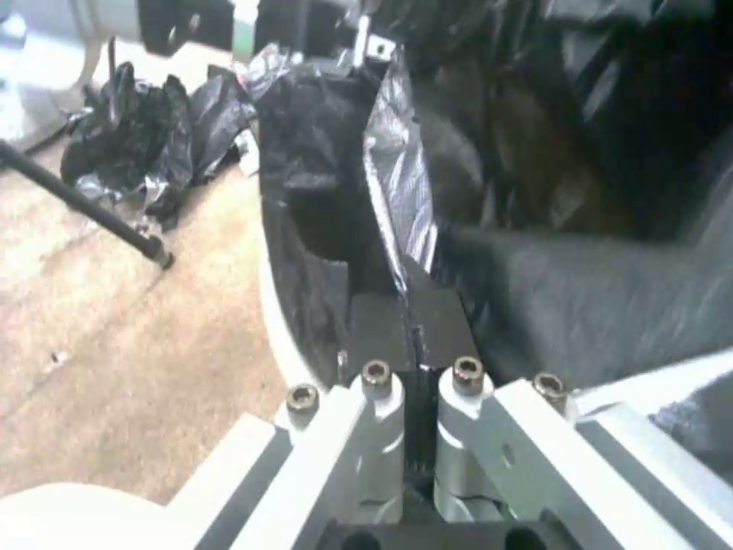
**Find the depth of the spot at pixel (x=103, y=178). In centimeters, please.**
96 centimeters

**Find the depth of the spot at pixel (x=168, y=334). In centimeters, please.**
73 centimeters

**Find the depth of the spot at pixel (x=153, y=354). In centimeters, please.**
71 centimeters

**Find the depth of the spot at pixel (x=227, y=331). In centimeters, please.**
71 centimeters

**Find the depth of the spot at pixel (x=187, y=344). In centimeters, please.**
71 centimeters

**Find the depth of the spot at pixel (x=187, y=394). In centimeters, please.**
65 centimeters

